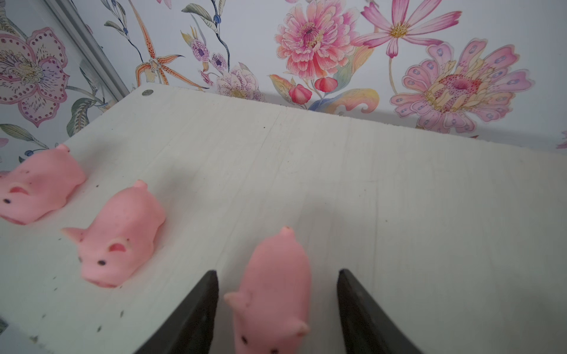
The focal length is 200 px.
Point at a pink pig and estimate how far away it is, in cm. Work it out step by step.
Pixel: (268, 304)
Edges: (238, 290), (310, 290)
Size in pixels = 310 - 238 = 72 px
Actual size: about 2.9 cm
Distance = focal length * actual size / size in pixels = 200 * 2.9 / 72 = 8.1 cm
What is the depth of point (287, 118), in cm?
18.1
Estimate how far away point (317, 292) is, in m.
0.098
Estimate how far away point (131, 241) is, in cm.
9.8
